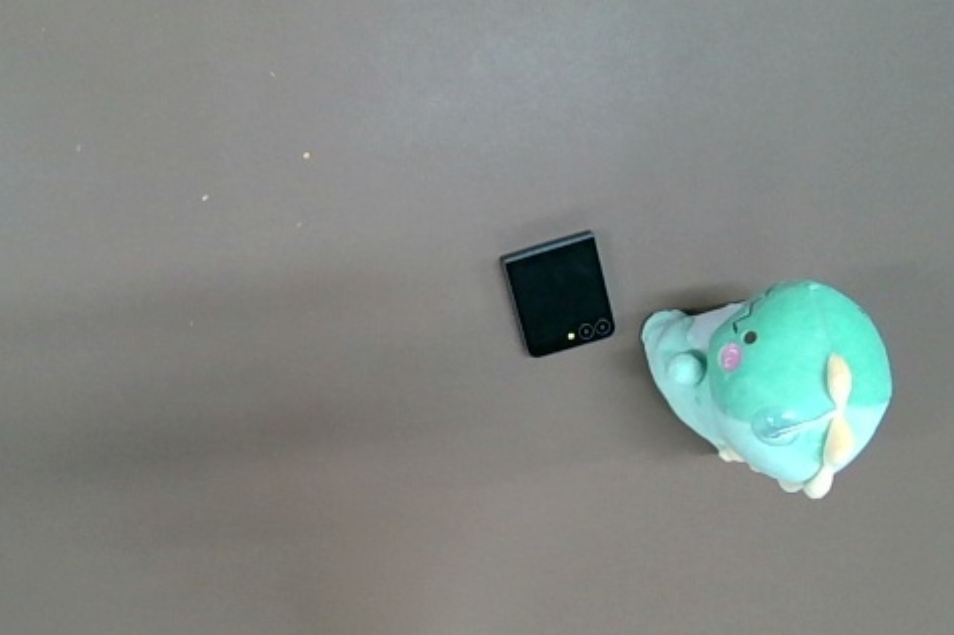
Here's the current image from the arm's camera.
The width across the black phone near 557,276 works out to 2.7 in.
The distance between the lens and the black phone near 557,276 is 23.1 in.
